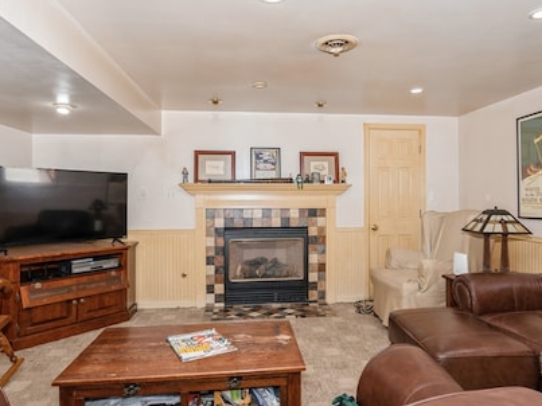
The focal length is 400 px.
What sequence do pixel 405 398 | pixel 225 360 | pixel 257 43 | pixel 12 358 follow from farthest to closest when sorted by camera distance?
pixel 12 358 → pixel 257 43 → pixel 225 360 → pixel 405 398

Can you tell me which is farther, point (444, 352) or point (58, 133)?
point (58, 133)

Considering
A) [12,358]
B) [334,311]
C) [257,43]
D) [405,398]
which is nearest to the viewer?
[405,398]

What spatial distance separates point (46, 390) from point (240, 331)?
136cm

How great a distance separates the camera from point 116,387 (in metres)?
1.90

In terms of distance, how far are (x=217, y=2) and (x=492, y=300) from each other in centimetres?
252

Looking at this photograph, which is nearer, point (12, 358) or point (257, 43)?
point (257, 43)

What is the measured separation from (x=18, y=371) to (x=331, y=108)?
3.65m

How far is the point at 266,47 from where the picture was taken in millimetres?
2614

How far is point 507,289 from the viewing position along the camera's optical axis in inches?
105

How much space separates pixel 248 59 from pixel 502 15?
63.6 inches

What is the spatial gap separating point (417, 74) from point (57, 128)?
11.7 ft

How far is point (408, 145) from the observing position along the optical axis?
4.82m

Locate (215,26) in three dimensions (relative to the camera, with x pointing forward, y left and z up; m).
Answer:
(2.29, 0.31, 1.02)

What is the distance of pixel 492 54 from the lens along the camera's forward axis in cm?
272

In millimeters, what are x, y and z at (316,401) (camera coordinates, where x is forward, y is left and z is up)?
(2438, -283, -1203)

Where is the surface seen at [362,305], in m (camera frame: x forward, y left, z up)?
(4.50, -1.04, -1.16)

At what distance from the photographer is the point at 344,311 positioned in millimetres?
4356

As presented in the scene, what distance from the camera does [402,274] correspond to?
12.4ft

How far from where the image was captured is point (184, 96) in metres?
3.89

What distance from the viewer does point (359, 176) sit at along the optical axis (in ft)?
15.7

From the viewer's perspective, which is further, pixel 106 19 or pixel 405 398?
pixel 106 19

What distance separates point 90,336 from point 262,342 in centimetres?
216
